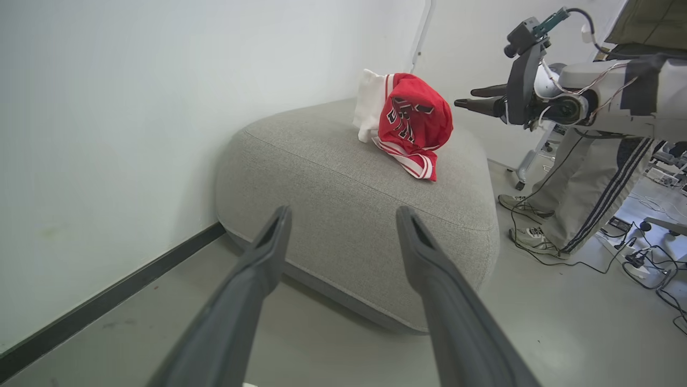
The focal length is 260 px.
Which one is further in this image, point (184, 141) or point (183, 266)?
point (183, 266)

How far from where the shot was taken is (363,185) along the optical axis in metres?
0.448

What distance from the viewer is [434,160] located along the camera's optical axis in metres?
0.488

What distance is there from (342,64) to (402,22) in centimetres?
56.8

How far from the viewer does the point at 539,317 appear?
0.779 metres

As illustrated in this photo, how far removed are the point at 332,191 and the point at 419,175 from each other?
0.159 metres

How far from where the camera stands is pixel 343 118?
24.40 inches

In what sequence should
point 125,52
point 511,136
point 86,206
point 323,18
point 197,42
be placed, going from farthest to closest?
point 511,136
point 323,18
point 197,42
point 86,206
point 125,52

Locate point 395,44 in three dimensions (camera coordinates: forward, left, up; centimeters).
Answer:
(121.0, -22.6, 77.3)

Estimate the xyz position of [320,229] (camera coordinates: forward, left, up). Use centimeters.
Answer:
(47.7, 5.1, -4.5)

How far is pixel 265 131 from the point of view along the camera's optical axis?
50.7 centimetres

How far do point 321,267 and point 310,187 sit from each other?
165 millimetres

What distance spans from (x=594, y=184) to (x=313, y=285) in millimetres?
977

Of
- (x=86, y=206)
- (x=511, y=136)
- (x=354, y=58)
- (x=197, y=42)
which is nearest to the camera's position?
(x=86, y=206)

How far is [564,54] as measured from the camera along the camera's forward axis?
1353 mm

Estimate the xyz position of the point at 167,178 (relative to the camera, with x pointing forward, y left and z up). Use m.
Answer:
(0.471, 0.342, 0.051)

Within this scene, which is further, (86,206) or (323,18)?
(323,18)

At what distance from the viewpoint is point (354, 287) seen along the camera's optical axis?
0.501 meters

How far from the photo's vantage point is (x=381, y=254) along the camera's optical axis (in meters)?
0.453

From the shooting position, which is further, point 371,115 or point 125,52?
point 371,115

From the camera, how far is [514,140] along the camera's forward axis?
174.2cm

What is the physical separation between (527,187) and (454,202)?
1.552 meters

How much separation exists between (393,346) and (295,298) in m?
0.252
